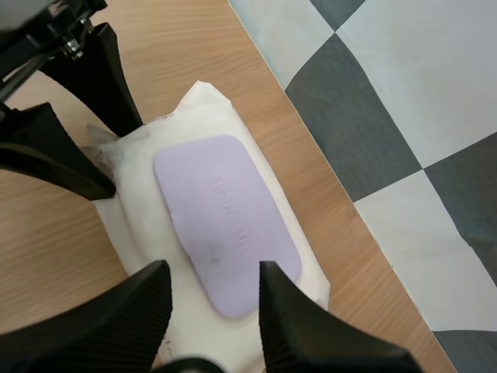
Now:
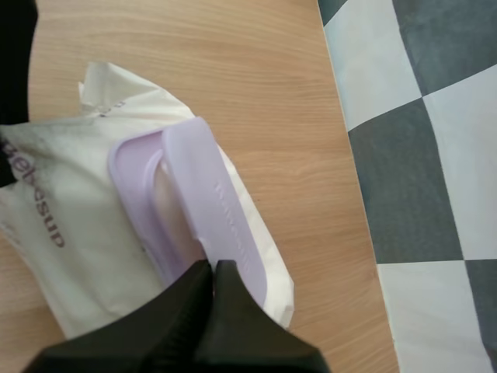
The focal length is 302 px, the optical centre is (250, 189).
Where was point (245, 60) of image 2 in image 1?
[158, 57]
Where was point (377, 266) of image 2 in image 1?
[354, 204]
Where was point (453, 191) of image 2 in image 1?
[392, 109]
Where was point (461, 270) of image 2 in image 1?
[424, 179]
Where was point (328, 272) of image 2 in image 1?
[307, 226]
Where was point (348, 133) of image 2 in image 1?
[285, 91]
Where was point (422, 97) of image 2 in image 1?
[335, 32]
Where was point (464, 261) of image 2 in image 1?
[423, 170]
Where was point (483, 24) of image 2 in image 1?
out of view
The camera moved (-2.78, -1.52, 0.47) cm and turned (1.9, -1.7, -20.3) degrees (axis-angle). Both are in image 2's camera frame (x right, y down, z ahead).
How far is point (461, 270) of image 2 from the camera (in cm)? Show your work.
Match in image 1: (424, 179)
Lens distortion: small
Without the rotation = (424, 179) rotated by (-1.9, 1.7, 20.3) degrees = (427, 253)
Shift in x = 427 - 461 = -34 px
Pixels from centre = 427 - 250 = 177 px
Depth = (focal length * move right - pixels from centre * move ahead) / shift = (302 * (-2.78) - 177 * 0.47) / (-34) = (-839.56 - 83.19) / (-34) = -922.75 / (-34) = 27.1 cm
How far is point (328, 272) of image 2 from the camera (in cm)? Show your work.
Match in image 1: (307, 226)
Lens distortion: small
Without the rotation = (307, 226) rotated by (-1.9, 1.7, 20.3) degrees = (298, 256)
Shift in x = 298 - 328 = -30 px
Pixels from centre = 298 - 250 = 48 px
Depth = (focal length * move right - pixels from centre * move ahead) / shift = (302 * (-2.78) - 48 * 0.47) / (-30) = (-839.56 - 22.56) / (-30) = -862.12 / (-30) = 28.7 cm
